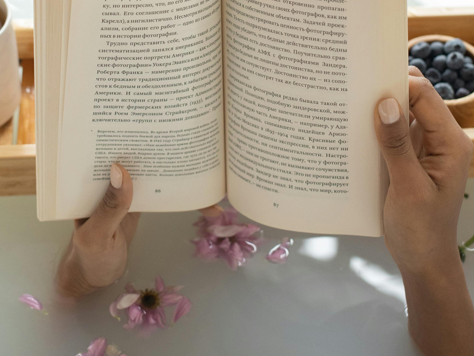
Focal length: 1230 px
Comparing how far the open book located at <221, 85> and the pile of blueberries located at <446, 67> are from the camera, the farther is the pile of blueberries.
The camera depth at the book page located at <309, 85> is 78.8 cm.
